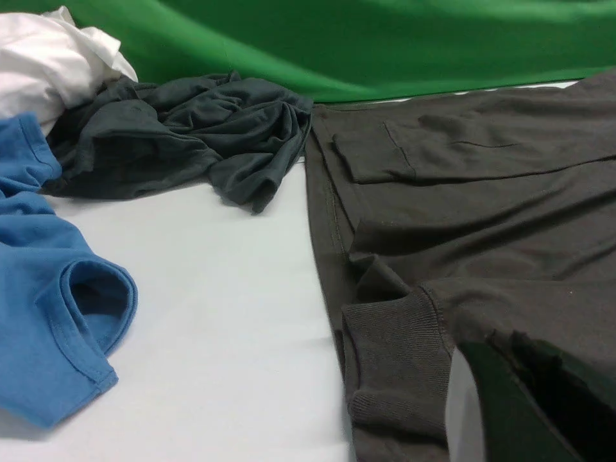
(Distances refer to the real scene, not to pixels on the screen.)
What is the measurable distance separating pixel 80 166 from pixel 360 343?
0.919 ft

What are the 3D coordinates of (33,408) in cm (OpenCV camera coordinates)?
(-13.7, 8.9, 28.5)

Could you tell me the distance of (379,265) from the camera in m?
0.369

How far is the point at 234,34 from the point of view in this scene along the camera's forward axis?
602mm

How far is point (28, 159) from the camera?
1.492 feet

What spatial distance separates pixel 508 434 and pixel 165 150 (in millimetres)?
447

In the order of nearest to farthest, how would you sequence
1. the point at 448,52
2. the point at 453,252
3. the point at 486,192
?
the point at 453,252 → the point at 486,192 → the point at 448,52

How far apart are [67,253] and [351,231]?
8.00 inches

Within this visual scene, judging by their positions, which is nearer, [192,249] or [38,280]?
[38,280]

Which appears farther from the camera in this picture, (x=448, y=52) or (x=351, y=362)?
(x=448, y=52)

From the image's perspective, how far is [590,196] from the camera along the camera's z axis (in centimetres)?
46.2

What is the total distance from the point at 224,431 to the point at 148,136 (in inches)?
10.72

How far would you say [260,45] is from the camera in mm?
610

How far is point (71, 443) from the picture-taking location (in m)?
0.287

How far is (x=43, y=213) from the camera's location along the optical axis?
0.420 metres

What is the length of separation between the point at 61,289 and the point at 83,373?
0.052 metres

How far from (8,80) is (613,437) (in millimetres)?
503

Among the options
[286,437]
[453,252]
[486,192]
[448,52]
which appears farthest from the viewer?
[448,52]

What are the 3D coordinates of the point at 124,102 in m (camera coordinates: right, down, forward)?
(-0.159, -0.111, 0.500)

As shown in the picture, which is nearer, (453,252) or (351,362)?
(351,362)

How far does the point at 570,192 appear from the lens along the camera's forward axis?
47.1 cm

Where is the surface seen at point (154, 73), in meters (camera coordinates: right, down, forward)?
(-0.160, -0.164, 0.600)

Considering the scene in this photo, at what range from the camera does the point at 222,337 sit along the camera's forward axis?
34.8 centimetres
